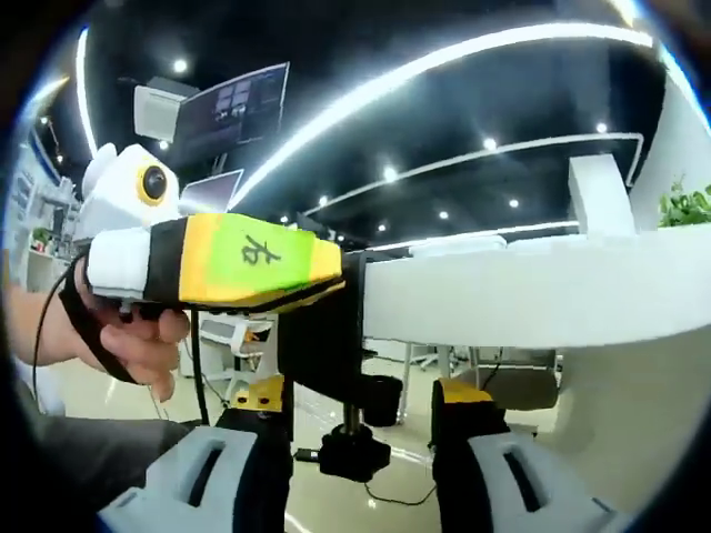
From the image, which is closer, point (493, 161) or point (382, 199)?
point (493, 161)

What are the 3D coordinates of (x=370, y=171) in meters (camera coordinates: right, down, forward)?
(0.070, -1.544, 3.552)

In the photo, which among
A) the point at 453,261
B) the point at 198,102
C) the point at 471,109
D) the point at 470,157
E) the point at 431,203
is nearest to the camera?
the point at 453,261

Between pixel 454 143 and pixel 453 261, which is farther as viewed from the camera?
pixel 454 143

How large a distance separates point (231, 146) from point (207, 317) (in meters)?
1.164

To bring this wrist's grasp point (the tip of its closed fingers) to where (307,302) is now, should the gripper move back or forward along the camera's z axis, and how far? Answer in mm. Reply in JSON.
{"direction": "back", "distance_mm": 41}

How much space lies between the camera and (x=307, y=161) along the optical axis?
3.363 metres

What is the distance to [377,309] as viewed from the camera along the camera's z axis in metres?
0.075

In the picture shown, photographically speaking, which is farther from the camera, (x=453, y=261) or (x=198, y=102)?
(x=198, y=102)

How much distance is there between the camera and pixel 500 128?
2199 millimetres

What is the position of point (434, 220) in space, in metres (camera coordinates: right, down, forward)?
(1.463, -1.003, 4.775)

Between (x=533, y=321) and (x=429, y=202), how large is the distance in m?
4.489

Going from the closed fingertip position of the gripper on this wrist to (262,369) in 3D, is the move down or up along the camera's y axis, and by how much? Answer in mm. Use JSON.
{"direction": "down", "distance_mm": 233}

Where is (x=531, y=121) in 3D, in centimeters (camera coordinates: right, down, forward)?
(202.0, -178.4, 189.7)

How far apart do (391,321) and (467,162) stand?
3662mm

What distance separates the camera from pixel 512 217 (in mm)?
4117

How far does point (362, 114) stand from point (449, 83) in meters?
1.127

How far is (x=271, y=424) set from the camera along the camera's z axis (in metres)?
0.063

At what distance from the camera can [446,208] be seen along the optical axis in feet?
14.058

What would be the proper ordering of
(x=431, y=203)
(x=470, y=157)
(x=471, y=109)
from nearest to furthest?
(x=471, y=109) → (x=470, y=157) → (x=431, y=203)

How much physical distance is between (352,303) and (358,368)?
0.023m

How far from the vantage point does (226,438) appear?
0.048 meters

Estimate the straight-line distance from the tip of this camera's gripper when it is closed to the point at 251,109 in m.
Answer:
0.938

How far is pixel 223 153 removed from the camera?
736 mm

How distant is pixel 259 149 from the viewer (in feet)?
9.527

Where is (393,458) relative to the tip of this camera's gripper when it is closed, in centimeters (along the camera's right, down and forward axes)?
(12.1, 86.1, 71.5)

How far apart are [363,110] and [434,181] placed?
1.740 meters
